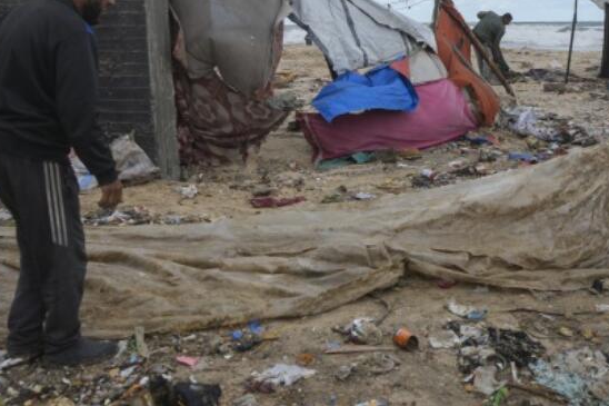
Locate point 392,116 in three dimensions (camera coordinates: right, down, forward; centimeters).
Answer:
(106, -103, 832)

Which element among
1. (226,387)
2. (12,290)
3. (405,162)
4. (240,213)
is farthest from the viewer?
(405,162)

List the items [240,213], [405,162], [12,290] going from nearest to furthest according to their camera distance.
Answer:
[12,290] → [240,213] → [405,162]

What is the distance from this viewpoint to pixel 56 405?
3.16 meters

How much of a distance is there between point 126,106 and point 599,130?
609 cm

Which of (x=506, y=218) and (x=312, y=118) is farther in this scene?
(x=312, y=118)

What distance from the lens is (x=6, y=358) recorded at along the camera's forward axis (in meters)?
3.54

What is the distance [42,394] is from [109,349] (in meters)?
0.35

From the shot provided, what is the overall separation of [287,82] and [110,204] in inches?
528

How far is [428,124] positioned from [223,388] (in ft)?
19.3

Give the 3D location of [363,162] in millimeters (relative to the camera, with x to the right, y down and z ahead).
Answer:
(689, -467, 8074)

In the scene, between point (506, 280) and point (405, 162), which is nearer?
point (506, 280)

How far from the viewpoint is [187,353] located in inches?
139

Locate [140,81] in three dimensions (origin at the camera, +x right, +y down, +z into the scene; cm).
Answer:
(-156, -118, 694)

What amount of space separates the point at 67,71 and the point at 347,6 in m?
6.85

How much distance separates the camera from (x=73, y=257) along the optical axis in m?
3.32

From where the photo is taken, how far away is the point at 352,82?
8478 millimetres

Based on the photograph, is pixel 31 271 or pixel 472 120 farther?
pixel 472 120

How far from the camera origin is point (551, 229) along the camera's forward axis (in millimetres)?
4212

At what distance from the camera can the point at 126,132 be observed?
7104 millimetres

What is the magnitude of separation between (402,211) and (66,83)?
2241 mm

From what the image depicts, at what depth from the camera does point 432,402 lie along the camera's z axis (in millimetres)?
3012

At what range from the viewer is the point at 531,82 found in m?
15.9
